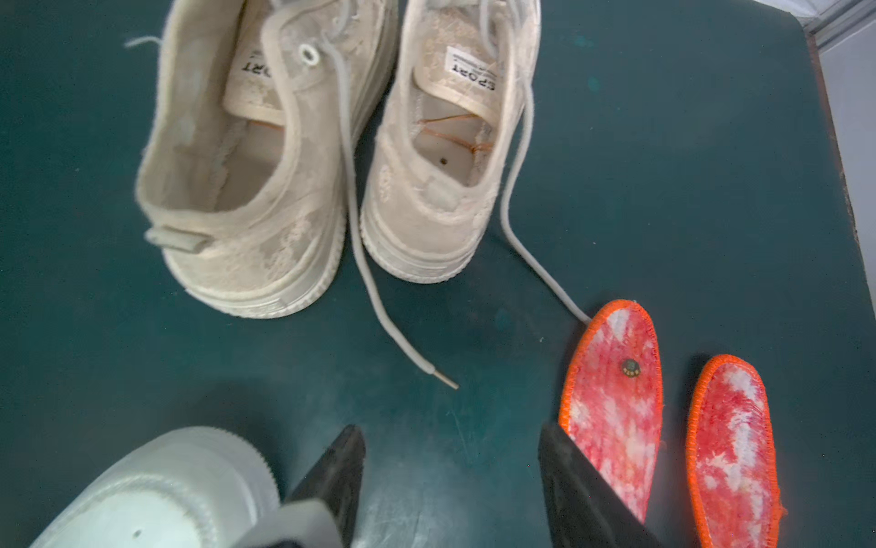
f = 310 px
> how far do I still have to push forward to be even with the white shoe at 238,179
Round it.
5 in
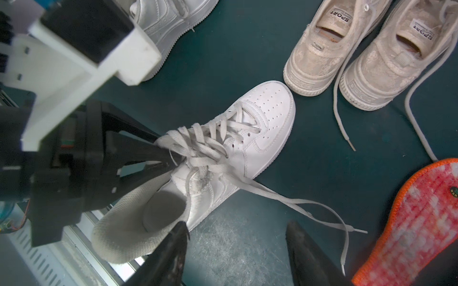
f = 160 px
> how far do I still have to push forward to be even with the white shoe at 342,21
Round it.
9 in
